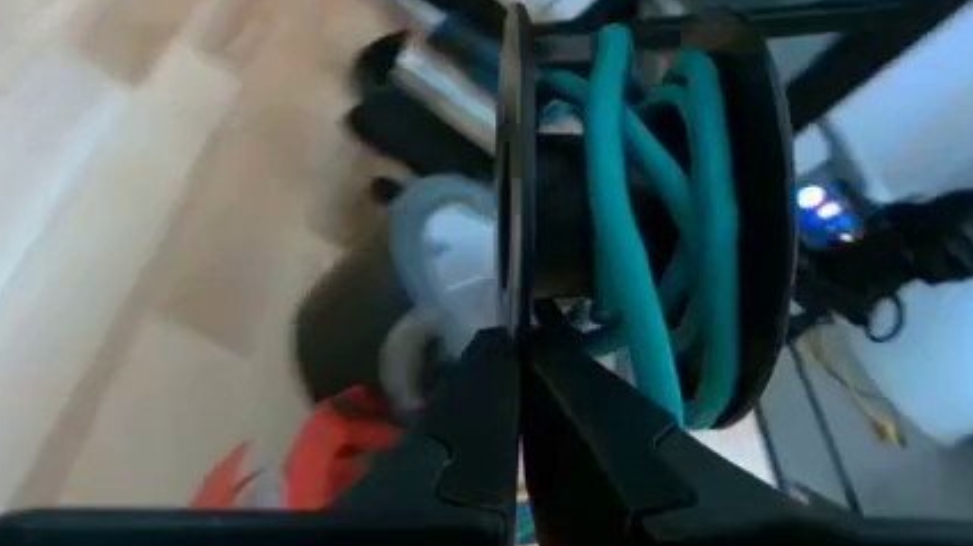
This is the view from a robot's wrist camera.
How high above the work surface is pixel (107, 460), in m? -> It's 0.000 metres up.
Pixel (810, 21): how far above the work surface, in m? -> Its height is 0.176 metres.
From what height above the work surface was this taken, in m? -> It's 0.228 metres up.
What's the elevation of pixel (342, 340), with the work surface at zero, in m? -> Its height is 0.026 metres.
